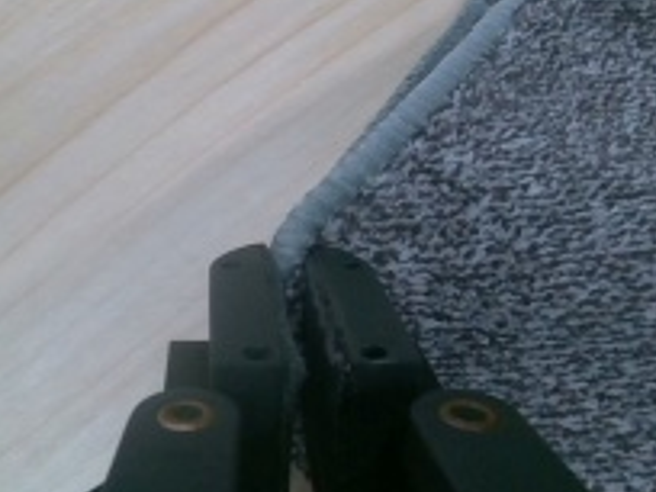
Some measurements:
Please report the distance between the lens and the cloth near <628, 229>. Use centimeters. Its depth is about 14.2 cm.
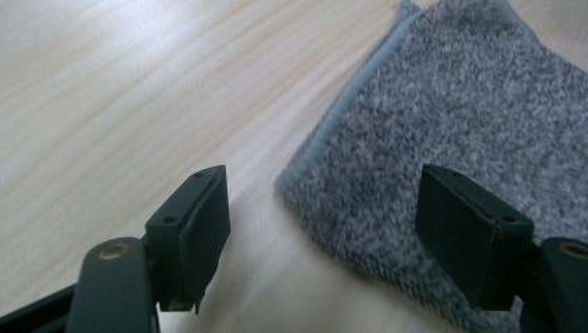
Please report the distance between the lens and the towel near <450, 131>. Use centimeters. Its depth is about 11.9 cm.
